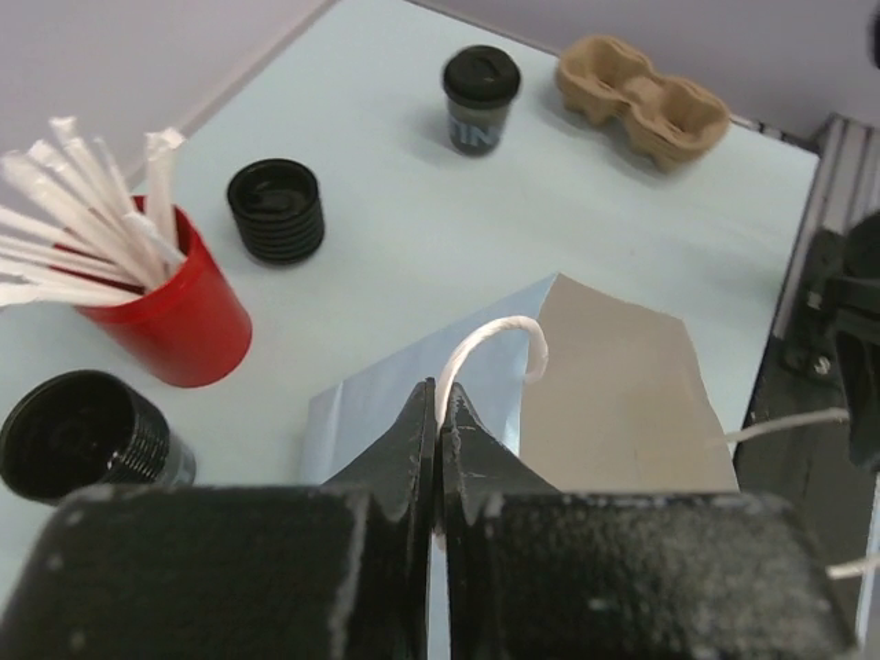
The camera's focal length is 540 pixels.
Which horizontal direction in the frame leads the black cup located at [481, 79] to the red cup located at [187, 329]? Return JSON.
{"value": "left"}

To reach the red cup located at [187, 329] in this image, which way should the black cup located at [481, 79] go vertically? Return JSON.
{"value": "down"}

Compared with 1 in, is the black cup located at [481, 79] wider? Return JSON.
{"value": true}

